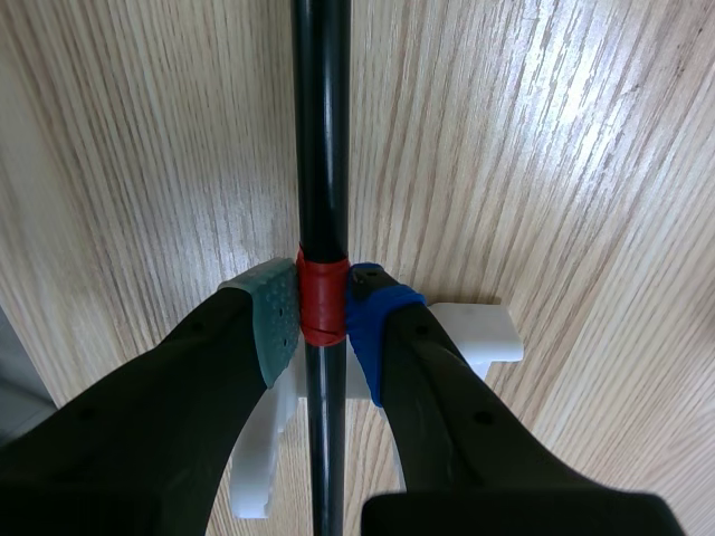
Input: Work out how far pixel 522,67 is from the camera's viewpoint. I need it in cm. Digits only.
Output: 10.7
Input: please estimate depth for the small white stand seen at 486,335
I need it in cm. Digits only.
Output: 13.5
Input: The black charging rod seen at 322,134 nearer to the lens than pixel 237,250?
Output: Yes.
Input: Pixel 607,398 or pixel 391,54, which one's closer?
Output: pixel 391,54
Input: does pixel 169,194 sit closer to the lens than pixel 72,60 does
Output: No.
Input: I'm wondering how far pixel 72,60 is from pixel 237,250. I need it in cm. Digits only.
Output: 6.3
Input: Given 6 cm, is pixel 60,93 nearer the camera than that?
Output: No.
